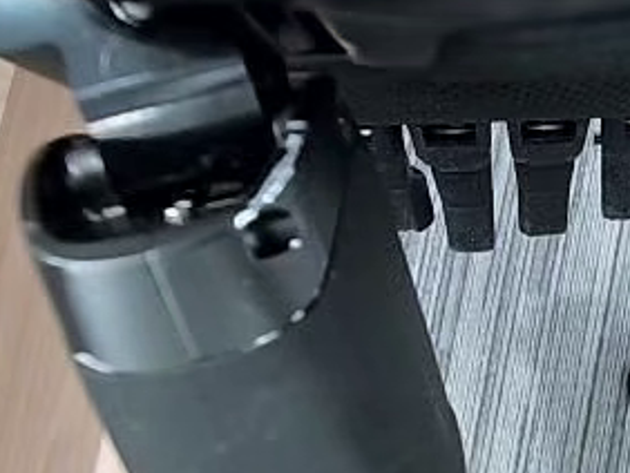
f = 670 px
The distance from the camera to point (x=157, y=190) is seven centimetres.
Point (x=139, y=34) and point (x=121, y=286) are two centimetres apart.
The camera is separated from point (x=121, y=286) by six centimetres.
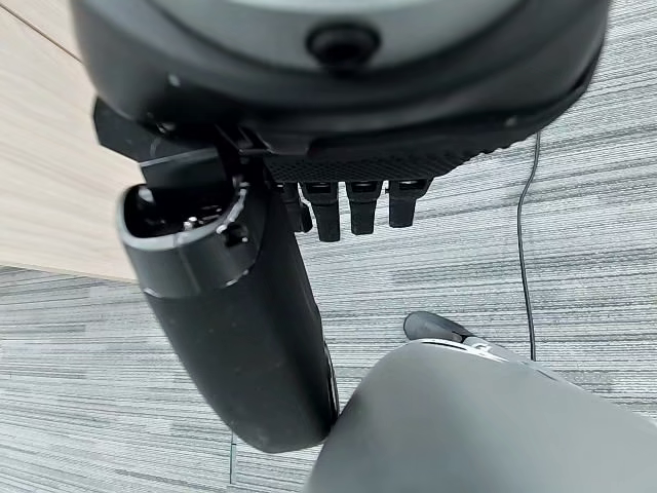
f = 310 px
The distance from the camera to point (x=230, y=74) is four centimetres.
Point (x=230, y=74) and point (x=554, y=270) are sixty-six centimetres apart.
The camera is separated from point (x=554, y=270) by fifty-five centimetres.
